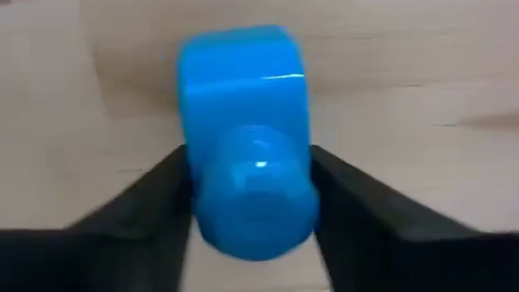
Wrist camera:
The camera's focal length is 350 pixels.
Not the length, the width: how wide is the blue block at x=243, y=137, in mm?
About 29 mm.
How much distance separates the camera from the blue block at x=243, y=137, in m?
The blue block at x=243, y=137 sits about 0.078 m away.
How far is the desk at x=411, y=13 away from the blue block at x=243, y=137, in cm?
Straight line: 8.1 cm.
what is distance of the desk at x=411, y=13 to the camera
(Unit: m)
The desk at x=411, y=13 sits about 0.117 m away.
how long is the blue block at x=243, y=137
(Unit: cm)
I'd guess 5.9 cm.
